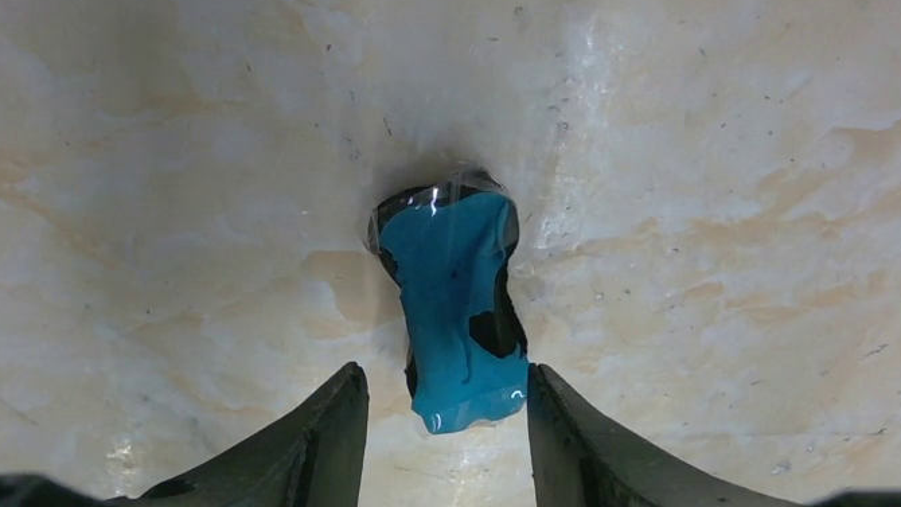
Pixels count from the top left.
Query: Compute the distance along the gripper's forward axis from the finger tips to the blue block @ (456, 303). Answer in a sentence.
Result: The fingertips would draw level with the blue block @ (456, 303) after a forward move of 1.2 cm.
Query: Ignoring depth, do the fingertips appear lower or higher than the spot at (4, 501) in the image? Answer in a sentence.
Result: The fingertips are higher in the image.
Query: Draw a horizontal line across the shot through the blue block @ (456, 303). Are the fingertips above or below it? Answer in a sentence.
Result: The fingertips appear below the blue block @ (456, 303) in the shot.
